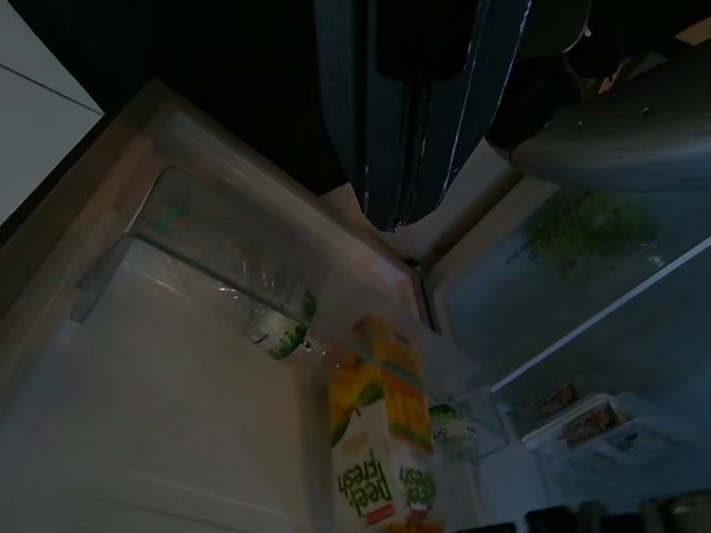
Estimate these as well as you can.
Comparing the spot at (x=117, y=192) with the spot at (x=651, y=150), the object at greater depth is the spot at (x=117, y=192).
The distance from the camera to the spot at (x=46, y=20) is 0.47 metres.
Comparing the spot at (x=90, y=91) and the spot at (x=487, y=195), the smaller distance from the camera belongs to the spot at (x=90, y=91).
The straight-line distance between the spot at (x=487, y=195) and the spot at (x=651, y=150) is 0.42 metres.
